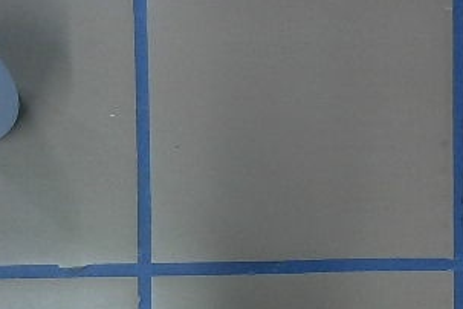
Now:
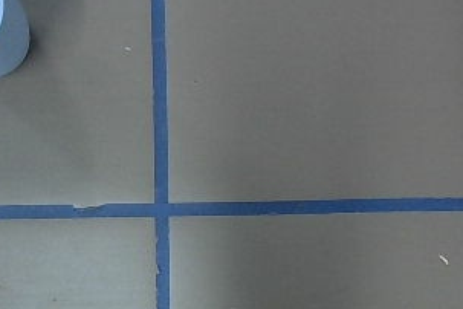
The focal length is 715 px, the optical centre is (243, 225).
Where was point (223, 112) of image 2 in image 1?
[204, 176]
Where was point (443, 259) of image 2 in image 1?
out of view
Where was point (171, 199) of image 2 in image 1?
[154, 259]
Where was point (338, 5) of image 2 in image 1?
[313, 75]
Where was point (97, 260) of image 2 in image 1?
out of view
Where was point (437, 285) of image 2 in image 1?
out of view
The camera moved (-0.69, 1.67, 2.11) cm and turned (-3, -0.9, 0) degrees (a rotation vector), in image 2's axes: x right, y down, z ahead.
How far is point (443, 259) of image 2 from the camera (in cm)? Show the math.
Match in image 1: out of view, so can't triangulate
Depth: about 52.5 cm
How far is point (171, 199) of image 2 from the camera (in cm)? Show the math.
Match in image 1: (154, 259)
Lens distortion: small
Corrected for the turn = (154, 259) rotated by (3, 0.9, 0) degrees = (165, 222)
Disparity in y = 222 - 199 = 23 px
Pixels from centre = 222 - 225 = -3 px
Depth = (focal length * move down - pixels from centre * move ahead) / disparity = (715 * 1.67 - (-3) * 2.11) / 23 = (1194.05 - (-6.33)) / 23 = 1200.38 / 23 = 52.2 cm
